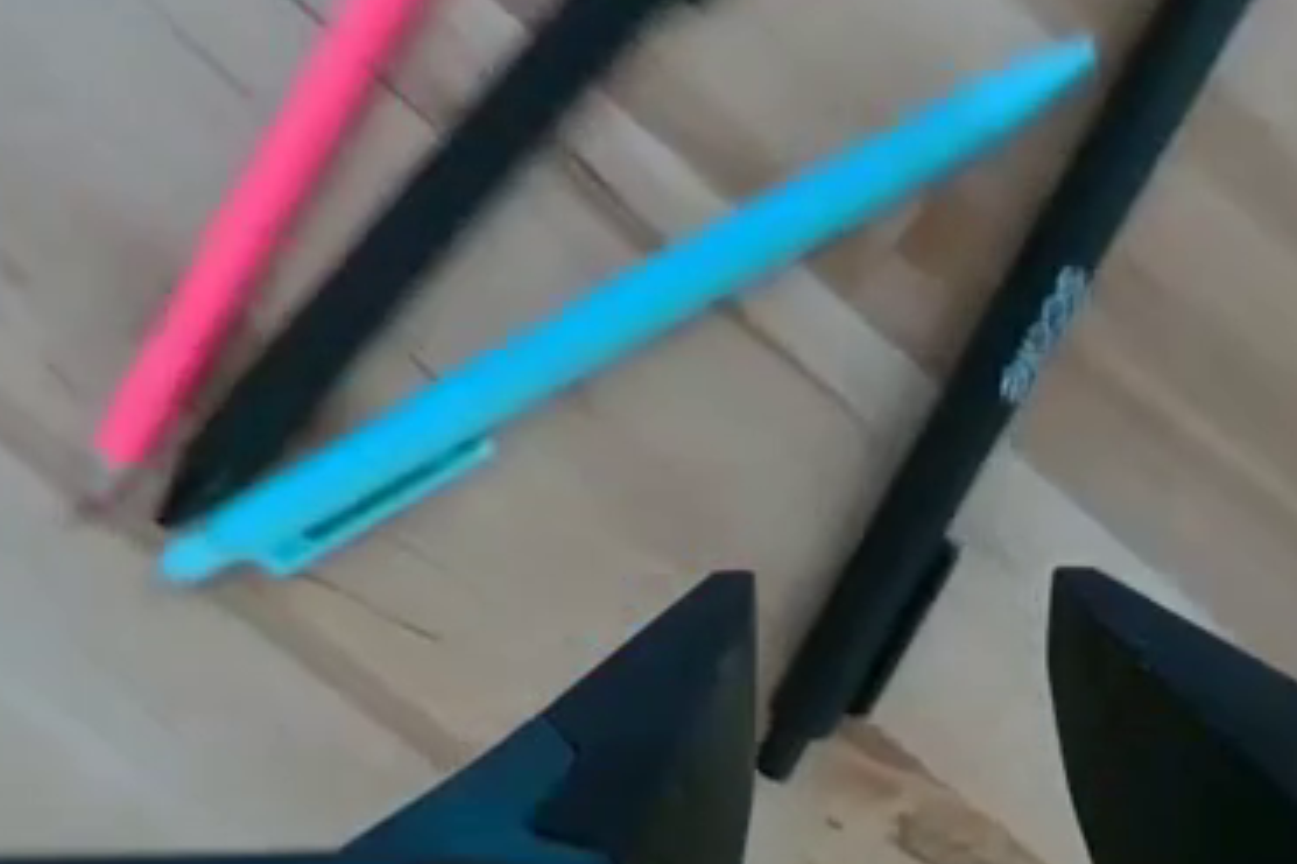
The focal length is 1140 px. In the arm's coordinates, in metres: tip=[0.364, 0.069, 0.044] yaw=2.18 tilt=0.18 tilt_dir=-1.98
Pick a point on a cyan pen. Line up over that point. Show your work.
Cyan pen: pixel (631, 316)
Spot straight below the gripper: (923, 487)
Error right in the image ≈ -0.040 m
Error up in the image ≈ 0.023 m
Image right, in the arm's axes = (cos(yaw), sin(yaw)) = (cos(2.18), sin(2.18)) = (-0.572, 0.820)
Image up, in the arm's axes = (-sin(yaw), cos(yaw)) = (-0.820, -0.572)
Move = error right × image right + error up × image up = -0.040 × (-0.572, 0.820) + 0.023 × (-0.820, -0.572) = (0.004, -0.046) m
Goal = tip + move = (0.364, 0.069) + (0.004, -0.046) = (0.368, 0.023) m
Length of the move = √(0.004² + (-0.046)²) = 0.046 m
Lined up before the move (within 0.02 m)? 0.046 ≥ 0.02, so no
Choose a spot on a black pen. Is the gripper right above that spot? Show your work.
Black pen: pixel (1040, 327)
Spot straight below the gripper: (923, 487)
Error right in the image ≈ 0.015 m
Error up in the image ≈ 0.022 m
Image right, in the arm's axes = (cos(yaw), sin(yaw)) = (cos(2.18), sin(2.18)) = (-0.572, 0.820)
Image up, in the arm's axes = (-sin(yaw), cos(yaw)) = (-0.820, -0.572)
Move = error right × image right + error up × image up = 0.015 × (-0.572, 0.820) + 0.022 × (-0.820, -0.572) = (-0.027, 0.000) m
Goal = tip + move = (0.364, 0.069) + (-0.027, 0.000) = (0.337, 0.069) m
Length of the move = √((-0.027)² + 0.000²) = 0.027 m
Lined up (within 0.02 m)? 0.027 ≥ 0.02, so no
